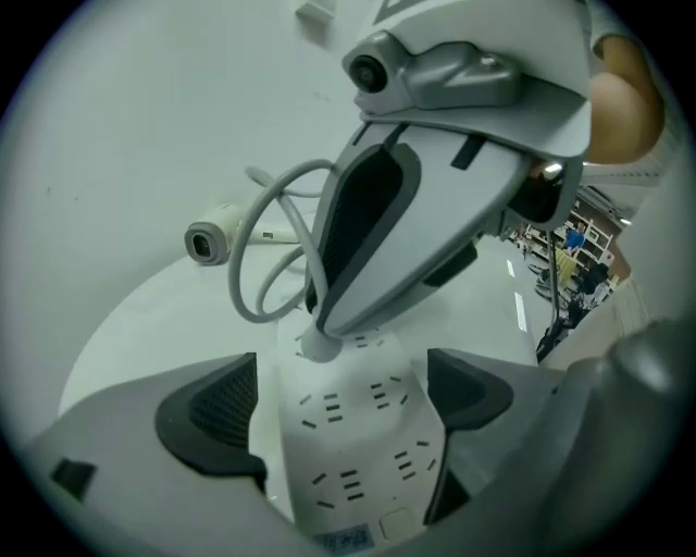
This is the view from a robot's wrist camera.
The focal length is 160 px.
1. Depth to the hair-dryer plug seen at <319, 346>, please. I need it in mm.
~103 millimetres
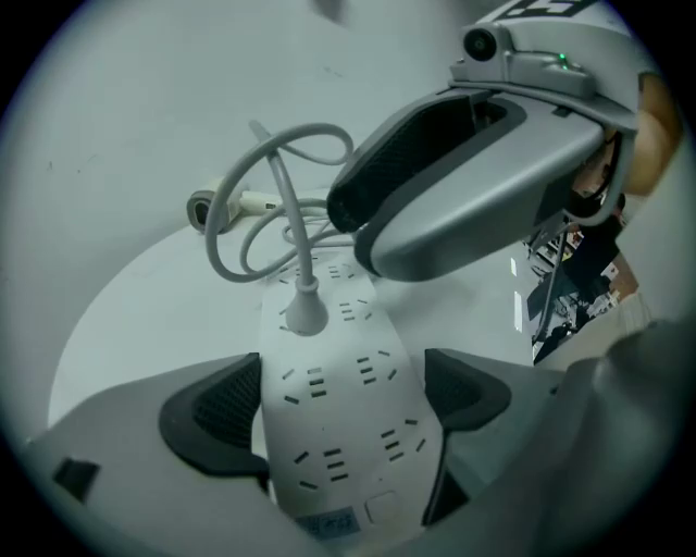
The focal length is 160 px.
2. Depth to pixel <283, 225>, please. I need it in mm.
~259 millimetres
